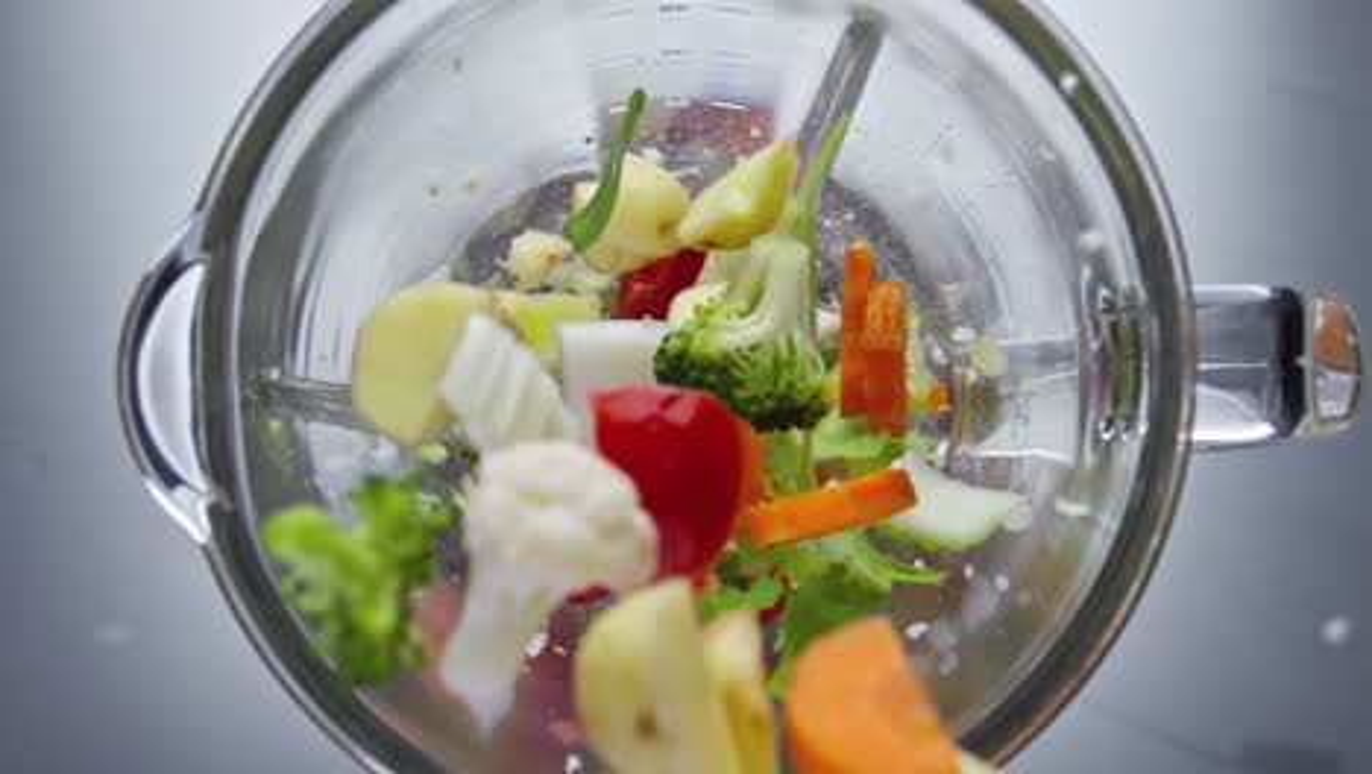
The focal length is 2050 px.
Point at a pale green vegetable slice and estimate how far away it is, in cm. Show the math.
Location: (411, 359)
Opposite edges: (382, 432), (444, 282)
Apparent span = sqrt((444 - 382)**2 + (432 - 282)**2) = 162 px
Real span ~ 2.9 cm
Distance = focal length * real span / apparent span = 2050 * 2.9 / 162 = 36.7 cm
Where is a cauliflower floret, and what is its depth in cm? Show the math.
Location: (537, 558)
Opposite edges: (458, 696), (596, 455)
Apparent span = sqrt((596 - 458)**2 + (696 - 455)**2) = 278 px
Real span ~ 4.3 cm
Distance = focal length * real span / apparent span = 2050 * 4.3 / 278 = 31.7 cm
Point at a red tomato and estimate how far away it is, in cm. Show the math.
Location: (675, 467)
Opposite edges: (643, 388), (713, 564)
Apparent span = sqrt((713 - 643)**2 + (564 - 388)**2) = 189 px
Real span ~ 3.1 cm
Distance = focal length * real span / apparent span = 2050 * 3.1 / 189 = 33.6 cm
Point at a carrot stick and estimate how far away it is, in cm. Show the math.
Location: (854, 329)
Opposite edges: (848, 414), (860, 241)
Apparent span = sqrt((860 - 848)**2 + (414 - 241)**2) = 173 px
Real span ~ 3.2 cm
Distance = focal length * real span / apparent span = 2050 * 3.2 / 173 = 37.9 cm
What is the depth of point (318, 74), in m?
0.366
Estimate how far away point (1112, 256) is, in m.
0.371
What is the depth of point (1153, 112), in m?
0.472
